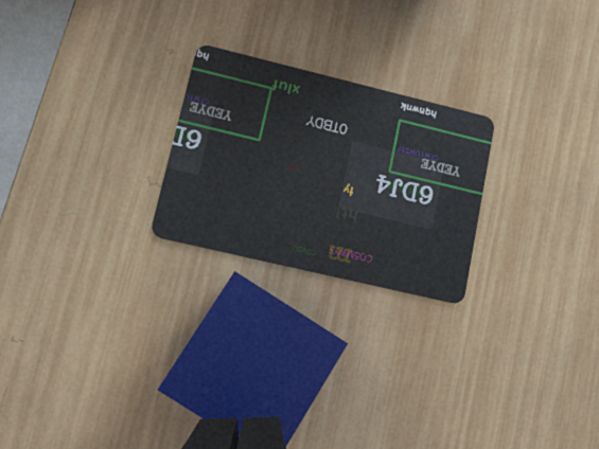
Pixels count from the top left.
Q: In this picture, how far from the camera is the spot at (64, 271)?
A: About 149 mm.
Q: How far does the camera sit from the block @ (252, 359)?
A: I'd estimate 123 mm.
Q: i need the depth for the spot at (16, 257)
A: Somewhere near 148 mm.
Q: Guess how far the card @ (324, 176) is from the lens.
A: Roughly 159 mm from the viewpoint.
